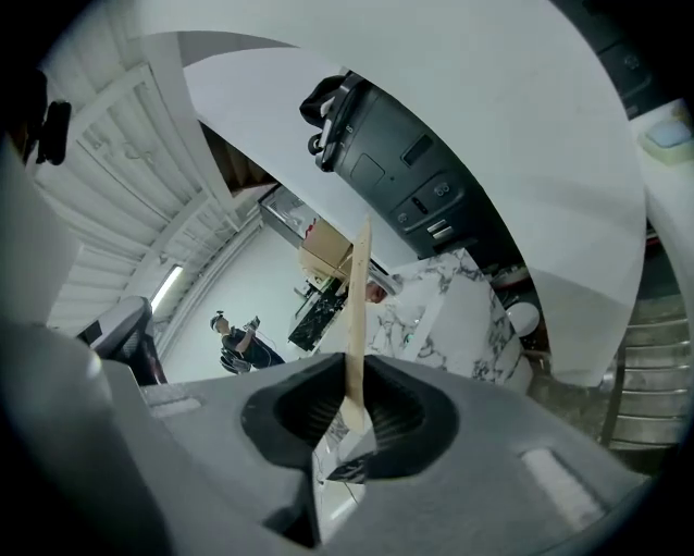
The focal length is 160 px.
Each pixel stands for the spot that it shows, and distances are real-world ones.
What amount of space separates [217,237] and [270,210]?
1.949 meters

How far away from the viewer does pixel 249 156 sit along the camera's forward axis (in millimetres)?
879

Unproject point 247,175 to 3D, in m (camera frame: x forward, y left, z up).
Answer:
(2.047, 1.521, 1.547)

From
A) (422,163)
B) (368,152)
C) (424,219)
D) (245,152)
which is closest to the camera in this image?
(422,163)

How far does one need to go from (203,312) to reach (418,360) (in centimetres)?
408.0

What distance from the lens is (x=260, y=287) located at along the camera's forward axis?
3.236 metres

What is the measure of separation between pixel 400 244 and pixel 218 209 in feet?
8.621

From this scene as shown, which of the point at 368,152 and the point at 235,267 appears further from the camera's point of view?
the point at 235,267

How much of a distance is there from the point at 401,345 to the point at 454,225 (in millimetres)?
506

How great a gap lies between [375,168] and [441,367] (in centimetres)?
69.4

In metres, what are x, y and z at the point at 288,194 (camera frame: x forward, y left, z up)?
(1.798, 0.704, 1.006)

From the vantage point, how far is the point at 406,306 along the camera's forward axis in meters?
0.419

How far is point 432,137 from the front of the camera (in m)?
0.385

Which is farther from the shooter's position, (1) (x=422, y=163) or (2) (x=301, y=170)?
(2) (x=301, y=170)

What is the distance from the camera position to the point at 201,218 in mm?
2037

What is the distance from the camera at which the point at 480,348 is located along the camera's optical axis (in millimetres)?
272

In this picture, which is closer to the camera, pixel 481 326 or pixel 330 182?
pixel 481 326

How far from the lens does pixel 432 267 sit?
0.349 meters

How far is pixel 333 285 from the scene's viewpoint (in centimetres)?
112.3

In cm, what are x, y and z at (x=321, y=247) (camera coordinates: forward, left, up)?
(102.6, 16.2, 19.3)

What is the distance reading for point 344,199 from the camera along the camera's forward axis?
95.6 cm

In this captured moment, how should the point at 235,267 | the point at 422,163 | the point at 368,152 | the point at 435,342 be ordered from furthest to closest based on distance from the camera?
the point at 235,267
the point at 368,152
the point at 422,163
the point at 435,342

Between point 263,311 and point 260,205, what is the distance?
2266 millimetres
